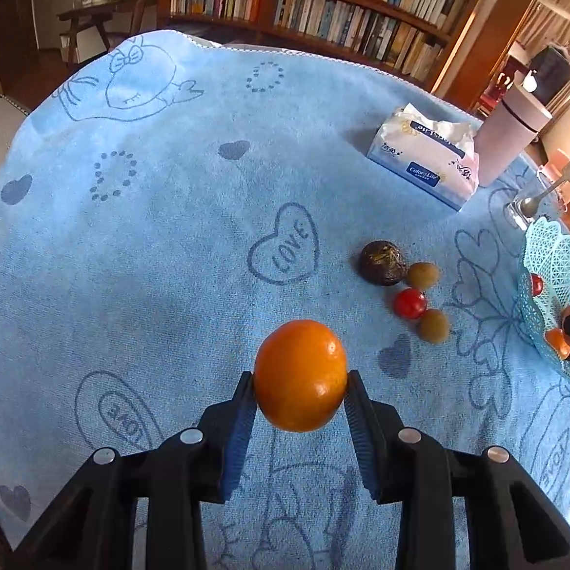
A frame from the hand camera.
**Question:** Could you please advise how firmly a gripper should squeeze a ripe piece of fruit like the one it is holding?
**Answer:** Gently, to avoid bruising it

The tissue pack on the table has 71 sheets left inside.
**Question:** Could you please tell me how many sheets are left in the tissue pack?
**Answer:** 71 sheets

**Question:** Determine whether the round orange at (300, 375) is narrower than 3 in.
**Answer:** Yes.

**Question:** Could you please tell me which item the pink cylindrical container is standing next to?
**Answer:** The tissue pack

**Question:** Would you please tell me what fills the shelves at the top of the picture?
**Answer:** Books

